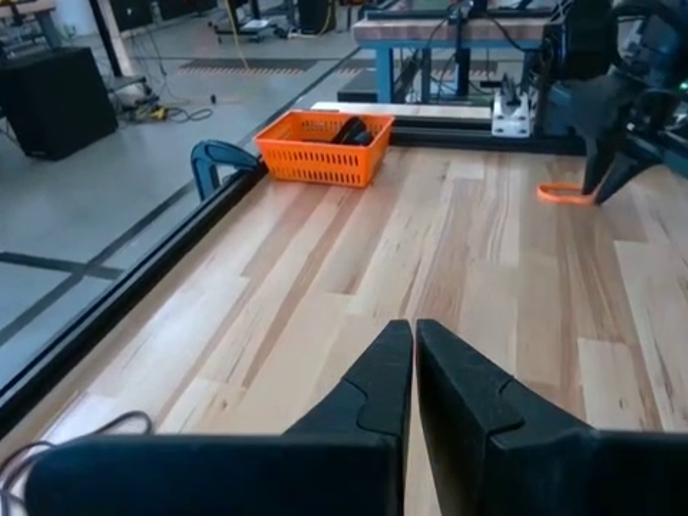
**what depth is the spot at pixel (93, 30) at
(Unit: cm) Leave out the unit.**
460

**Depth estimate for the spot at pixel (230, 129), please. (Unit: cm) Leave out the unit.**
334

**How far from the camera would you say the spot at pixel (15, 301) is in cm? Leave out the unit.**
189

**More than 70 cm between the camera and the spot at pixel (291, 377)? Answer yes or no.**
No

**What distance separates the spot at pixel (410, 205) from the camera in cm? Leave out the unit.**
52

